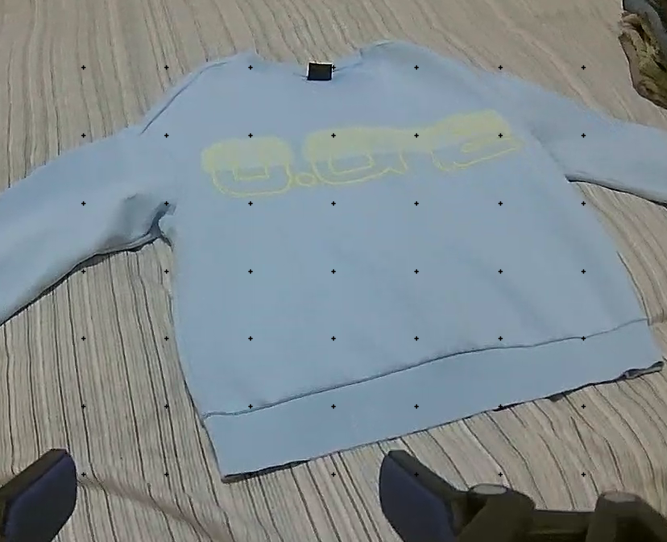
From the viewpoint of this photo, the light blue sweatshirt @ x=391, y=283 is 21.8 in away.
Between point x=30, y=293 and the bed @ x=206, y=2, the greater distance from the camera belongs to the bed @ x=206, y=2.
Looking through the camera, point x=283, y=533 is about 15.9 in away.
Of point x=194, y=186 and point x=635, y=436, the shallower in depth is point x=635, y=436.
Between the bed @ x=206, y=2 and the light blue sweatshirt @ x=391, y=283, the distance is 24.2 in.
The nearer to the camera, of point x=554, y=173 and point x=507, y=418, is point x=507, y=418.
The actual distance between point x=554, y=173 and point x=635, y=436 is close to 12.7 in.
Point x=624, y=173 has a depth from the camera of 27.1 in.
